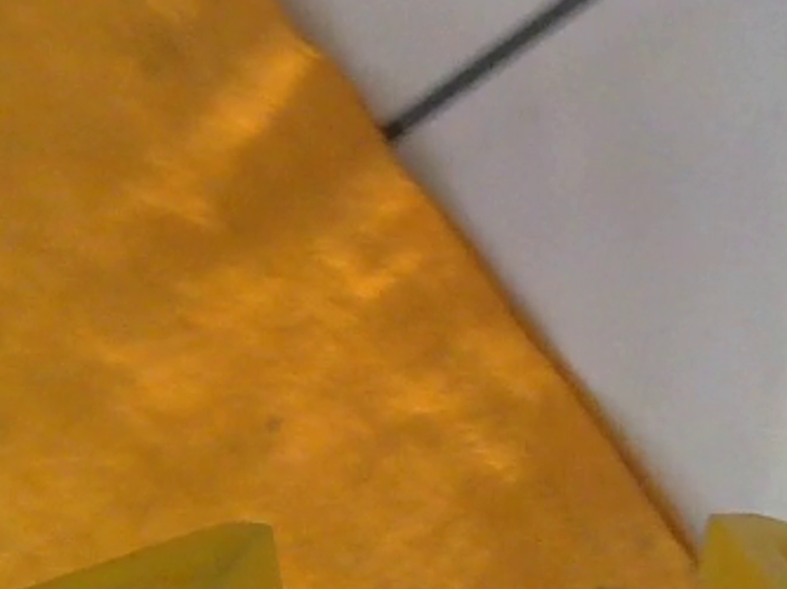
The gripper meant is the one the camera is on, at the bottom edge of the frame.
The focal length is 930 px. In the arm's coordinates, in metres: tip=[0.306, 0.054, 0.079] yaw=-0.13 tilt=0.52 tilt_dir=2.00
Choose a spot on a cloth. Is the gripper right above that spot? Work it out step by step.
Cloth: pixel (88, 283)
Going straight down, the gripper lands at: (600, 416)
Offset right in the image: about -0.100 m
Offset up in the image: about 0.022 m
Image right, in the arm's axes = (cos(yaw), sin(yaw)) = (cos(-0.13), sin(-0.13)) = (0.992, -0.130)
Image up, in the arm's axes = (-sin(yaw), cos(yaw)) = (0.130, 0.992)
Move = offset right * image right + offset up * image up = -0.100 * (0.992, -0.130) + 0.022 * (0.130, 0.992) = (-0.096, 0.035) m
Target = tip + move = (0.306, 0.054) + (-0.096, 0.035) = (0.210, 0.089) m
Length of the move = sqrt((-0.096)^2 + 0.035^2) = 0.102 m
Lined up (within 0.02 m)? 0.102 >= 0.02, so no
